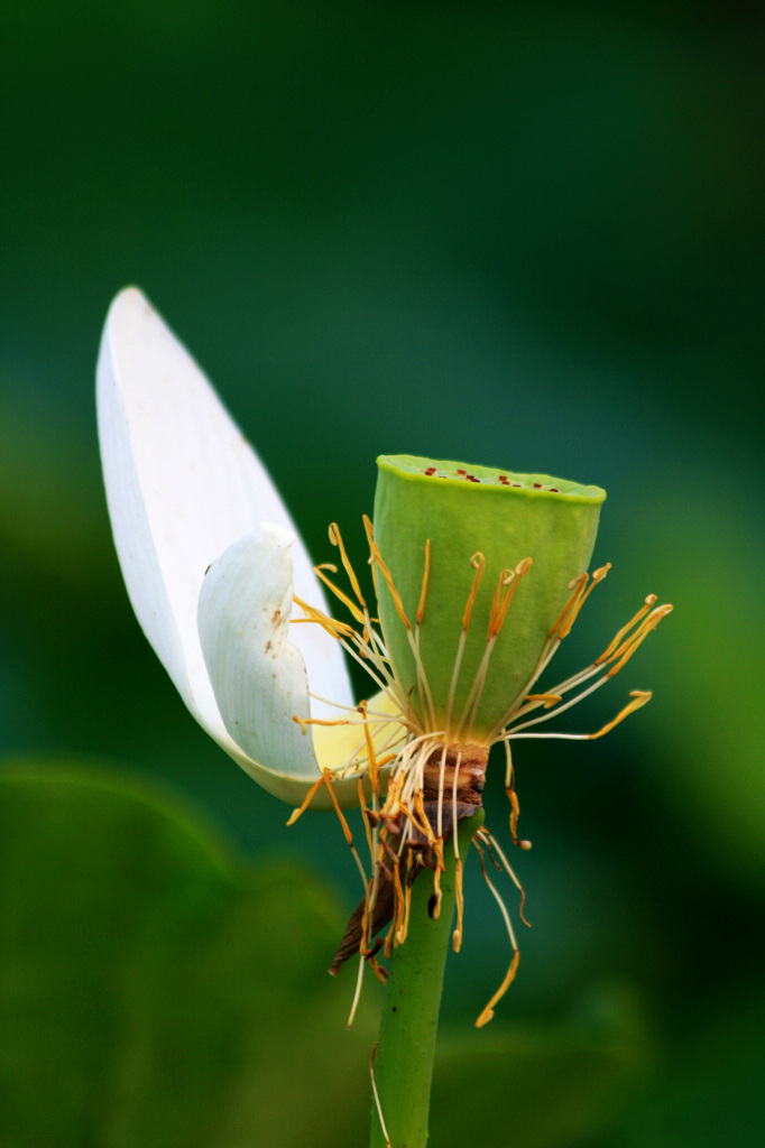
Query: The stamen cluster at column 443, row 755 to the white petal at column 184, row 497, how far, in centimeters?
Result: 8.1 centimeters
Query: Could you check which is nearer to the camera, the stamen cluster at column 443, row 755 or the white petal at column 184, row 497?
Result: The stamen cluster
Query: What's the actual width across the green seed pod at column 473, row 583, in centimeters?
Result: 4.5 centimeters
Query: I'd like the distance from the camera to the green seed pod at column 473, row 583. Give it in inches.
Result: 9.9 inches
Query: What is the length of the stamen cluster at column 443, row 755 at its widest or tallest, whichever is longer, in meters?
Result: 0.083 meters
